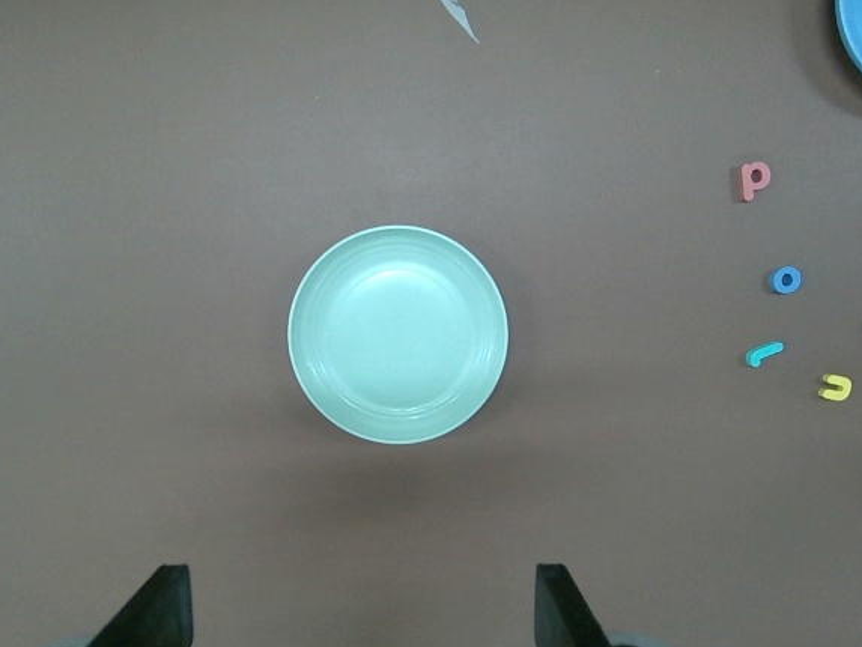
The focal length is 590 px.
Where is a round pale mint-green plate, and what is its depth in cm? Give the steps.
Location: (399, 318)
Edge pixels: (321, 257), (475, 411)
Size in pixels = sqrt((475 - 321)^2 + (411 - 257)^2) = 218 px
Physical size ≈ 19.6 cm
Depth = focal length * physical size / size in pixels = 590 * 19.6 / 218 = 53.0 cm
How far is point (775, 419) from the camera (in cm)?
55.5
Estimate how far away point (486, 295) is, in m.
0.52
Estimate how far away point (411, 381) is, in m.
0.55
